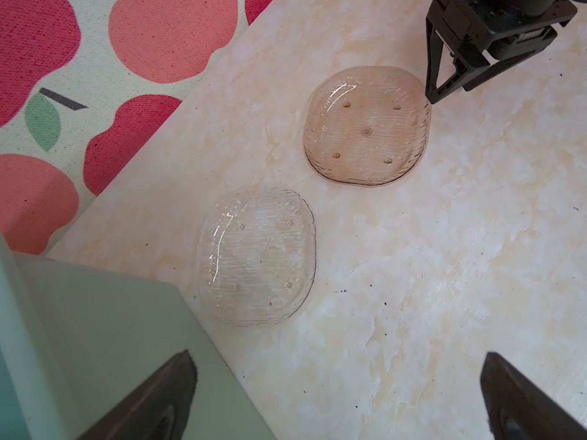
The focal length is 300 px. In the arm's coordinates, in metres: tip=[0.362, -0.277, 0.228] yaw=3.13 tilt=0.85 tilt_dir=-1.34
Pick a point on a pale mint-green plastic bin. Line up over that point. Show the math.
Pale mint-green plastic bin: pixel (43, 336)
Going straight down, the gripper lands at: (392, 330)
Offset right in the image ~ -0.172 m
Offset up in the image ~ 0.006 m, after correcting for the viewing angle (in raw pixels, the point is below the landing spot)
Image right, in the arm's axes = (cos(yaw), sin(yaw)) = (cos(3.13), sin(3.13)) = (-1.000, 0.012)
Image up, in the arm's axes = (-sin(yaw), cos(yaw)) = (-0.012, -1.000)
Move = offset right * image right + offset up * image up = -0.172 * (-1.000, 0.012) + 0.006 * (-0.012, -1.000) = (0.172, -0.008) m
Target = tip + move = (0.362, -0.277) + (0.172, -0.008) = (0.534, -0.285) m
Distance to move = sqrt(0.172**2 + (-0.008)**2) = 0.172 m
Lined up to begin with (within 0.02 m)? 0.172 >= 0.02, so no
